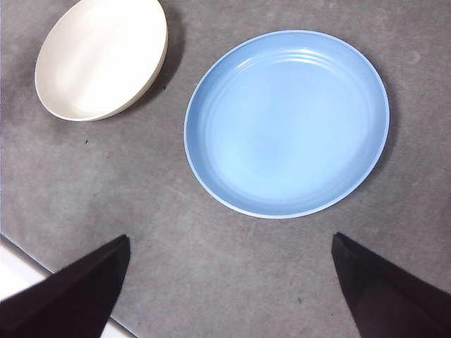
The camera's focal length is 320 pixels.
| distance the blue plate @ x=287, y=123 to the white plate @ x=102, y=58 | 275 millimetres |
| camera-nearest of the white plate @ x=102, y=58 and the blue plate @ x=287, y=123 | The blue plate |
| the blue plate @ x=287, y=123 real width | 198 millimetres |
